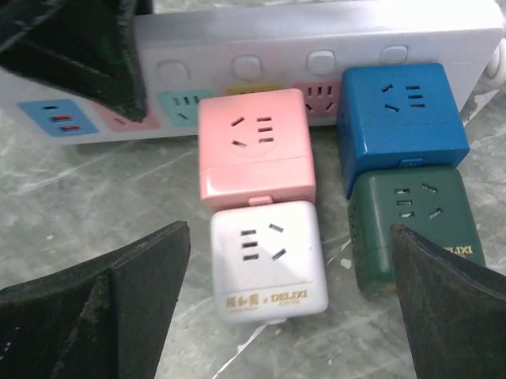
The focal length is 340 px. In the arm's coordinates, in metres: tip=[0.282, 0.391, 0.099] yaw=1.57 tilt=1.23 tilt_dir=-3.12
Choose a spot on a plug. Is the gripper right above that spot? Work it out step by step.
Plug: pixel (270, 284)
Where the gripper would land: (293, 242)
Error right in the picture ≈ -0.011 m
Error up in the picture ≈ -0.020 m
Picture right, in the arm's axes = (cos(yaw), sin(yaw)) = (cos(1.57), sin(1.57)) = (0.001, 1.000)
Picture up, in the arm's axes = (-sin(yaw), cos(yaw)) = (-1.000, 0.001)
Move = error right * picture right + error up * picture up = -0.011 * (0.001, 1.000) + (-0.020) * (-1.000, 0.001) = (0.020, -0.011) m
New position = tip + move = (0.282, 0.391) + (0.020, -0.011) = (0.302, 0.380) m
Length of the move = sqrt(0.020^2 + (-0.011)^2) = 0.023 m
Lined up (within 0.02 m)? 0.023 >= 0.02, so no
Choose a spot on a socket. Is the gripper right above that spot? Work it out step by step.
Socket: pixel (414, 197)
Where the gripper would land: (293, 242)
Error right in the picture ≈ 0.061 m
Error up in the picture ≈ 0.021 m
Picture right, in the arm's axes = (cos(yaw), sin(yaw)) = (cos(1.57), sin(1.57)) = (0.001, 1.000)
Picture up, in the arm's axes = (-sin(yaw), cos(yaw)) = (-1.000, 0.001)
Move = error right * picture right + error up * picture up = 0.061 * (0.001, 1.000) + 0.021 * (-1.000, 0.001) = (-0.021, 0.061) m
New position = tip + move = (0.282, 0.391) + (-0.021, 0.061) = (0.261, 0.452) m
Length of the move = sqrt((-0.021)^2 + 0.061^2) = 0.065 m
Lined up (within 0.02 m)? 0.065 >= 0.02, so no
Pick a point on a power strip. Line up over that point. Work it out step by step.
Power strip: pixel (226, 51)
Where the gripper would land: (293, 242)
Error right in the picture ≈ -0.034 m
Error up in the picture ≈ 0.098 m
Picture right, in the arm's axes = (cos(yaw), sin(yaw)) = (cos(1.57), sin(1.57)) = (0.001, 1.000)
Picture up, in the arm's axes = (-sin(yaw), cos(yaw)) = (-1.000, 0.001)
Move = error right * picture right + error up * picture up = -0.034 * (0.001, 1.000) + 0.098 * (-1.000, 0.001) = (-0.098, -0.034) m
New position = tip + move = (0.282, 0.391) + (-0.098, -0.034) = (0.184, 0.357) m
Length of the move = sqrt((-0.098)^2 + (-0.034)^2) = 0.104 m
Lined up to begin with (within 0.02 m)? 0.104 >= 0.02, so no
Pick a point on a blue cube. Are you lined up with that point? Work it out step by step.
Blue cube: pixel (400, 129)
Where the gripper would land: (293, 242)
Error right in the picture ≈ 0.056 m
Error up in the picture ≈ 0.056 m
Picture right, in the arm's axes = (cos(yaw), sin(yaw)) = (cos(1.57), sin(1.57)) = (0.001, 1.000)
Picture up, in the arm's axes = (-sin(yaw), cos(yaw)) = (-1.000, 0.001)
Move = error right * picture right + error up * picture up = 0.056 * (0.001, 1.000) + 0.056 * (-1.000, 0.001) = (-0.056, 0.056) m
New position = tip + move = (0.282, 0.391) + (-0.056, 0.056) = (0.226, 0.447) m
Length of the move = sqrt((-0.056)^2 + 0.056^2) = 0.079 m
Lined up (within 0.02 m)? 0.079 >= 0.02, so no
